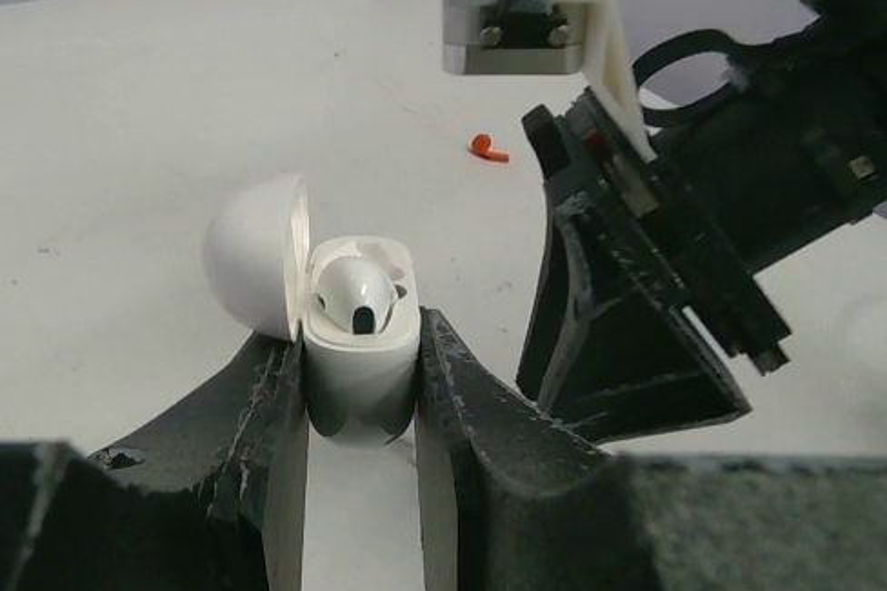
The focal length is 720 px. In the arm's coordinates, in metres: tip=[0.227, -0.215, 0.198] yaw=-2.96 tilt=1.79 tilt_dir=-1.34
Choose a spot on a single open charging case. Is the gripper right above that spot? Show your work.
Single open charging case: at (360, 404)
Where the gripper would land: (364, 324)
Offset right in the picture: about -0.001 m
Offset up in the picture: about -0.030 m
Picture right, in the arm's axes = (cos(yaw), sin(yaw)) = (cos(-2.96), sin(-2.96)) = (-0.984, -0.181)
Picture up, in the arm's axes = (-sin(yaw), cos(yaw)) = (0.181, -0.984)
Move = offset right * picture right + offset up * picture up = -0.001 * (-0.984, -0.181) + (-0.030) * (0.181, -0.984) = (-0.004, 0.030) m
Goal = tip + move = (0.227, -0.215) + (-0.004, 0.030) = (0.223, -0.185) m
Distance to move = sqrt((-0.004)^2 + 0.030^2) = 0.030 m
Lined up (within 0.02 m)? 0.030 >= 0.02, so no
